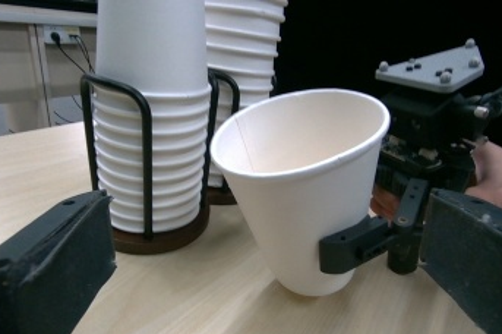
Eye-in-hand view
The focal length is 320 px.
Input: Before I do anything, I need to know how wide the cup is. Give it in millimeters. Return JSON.
Output: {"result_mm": 82}
Input: Depth reading at the cup? Give it in millimeters. Return JSON.
Output: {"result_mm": 143}
